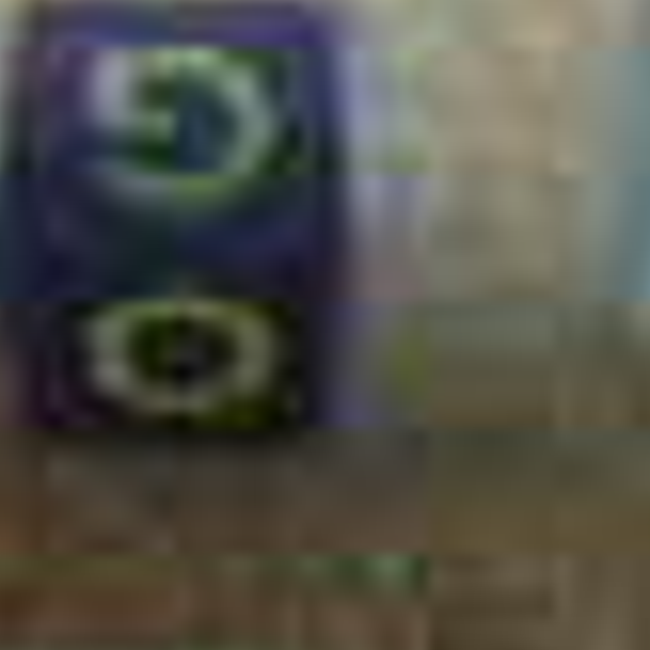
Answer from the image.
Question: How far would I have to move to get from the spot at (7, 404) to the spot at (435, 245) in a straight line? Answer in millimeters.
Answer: 55 mm.

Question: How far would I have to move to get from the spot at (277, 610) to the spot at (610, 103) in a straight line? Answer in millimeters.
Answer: 85 mm.

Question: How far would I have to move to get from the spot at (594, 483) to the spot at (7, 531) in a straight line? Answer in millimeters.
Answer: 65 mm.

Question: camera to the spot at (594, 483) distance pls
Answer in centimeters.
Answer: 18.9 cm.

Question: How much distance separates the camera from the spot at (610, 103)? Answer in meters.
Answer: 0.220 m.

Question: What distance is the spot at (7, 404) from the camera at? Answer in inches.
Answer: 7.5 in.

